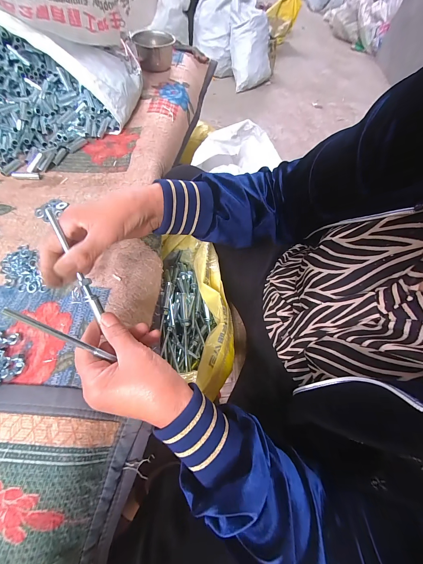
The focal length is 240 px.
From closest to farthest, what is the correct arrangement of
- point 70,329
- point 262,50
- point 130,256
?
point 70,329
point 130,256
point 262,50

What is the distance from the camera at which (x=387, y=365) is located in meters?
0.20

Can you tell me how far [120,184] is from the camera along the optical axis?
451mm

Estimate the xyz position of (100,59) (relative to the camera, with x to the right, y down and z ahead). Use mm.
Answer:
(-241, -485, 527)

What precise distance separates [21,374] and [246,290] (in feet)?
1.20

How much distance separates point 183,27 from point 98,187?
6.967 ft

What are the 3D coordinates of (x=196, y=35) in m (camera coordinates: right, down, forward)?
(-0.107, -1.813, 1.779)

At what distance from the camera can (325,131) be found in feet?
5.74

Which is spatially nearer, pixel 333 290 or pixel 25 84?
pixel 333 290

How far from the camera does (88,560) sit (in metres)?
0.25

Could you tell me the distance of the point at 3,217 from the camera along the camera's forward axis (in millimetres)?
405

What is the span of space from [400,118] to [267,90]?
88.91 inches

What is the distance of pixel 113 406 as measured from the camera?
0.697ft

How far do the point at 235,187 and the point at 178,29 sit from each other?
7.430ft

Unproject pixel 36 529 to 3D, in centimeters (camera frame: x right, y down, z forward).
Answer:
(-14.9, 21.1, 20.6)

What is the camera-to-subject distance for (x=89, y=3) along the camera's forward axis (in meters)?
0.45

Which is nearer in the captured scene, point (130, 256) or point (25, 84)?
point (130, 256)

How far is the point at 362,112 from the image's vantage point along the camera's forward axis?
6.562 feet

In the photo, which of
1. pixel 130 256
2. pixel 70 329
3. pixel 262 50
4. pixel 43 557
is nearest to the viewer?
pixel 43 557

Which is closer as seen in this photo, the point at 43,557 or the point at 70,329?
the point at 43,557

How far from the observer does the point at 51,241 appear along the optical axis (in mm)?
245

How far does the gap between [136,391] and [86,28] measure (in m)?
0.70

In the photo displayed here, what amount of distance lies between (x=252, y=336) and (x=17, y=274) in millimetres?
367
